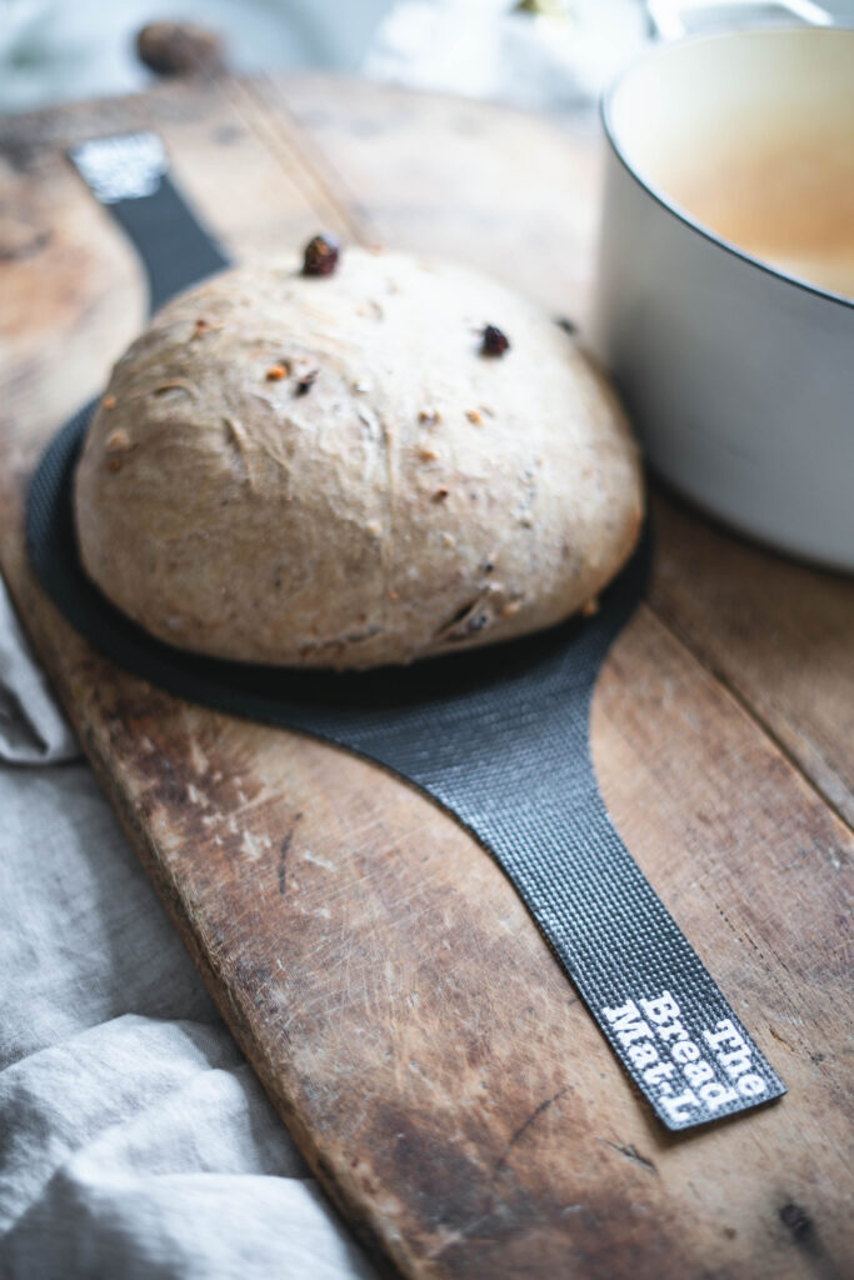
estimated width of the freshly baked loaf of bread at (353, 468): 20.0 cm.
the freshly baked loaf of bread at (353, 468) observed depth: 51.0 cm.
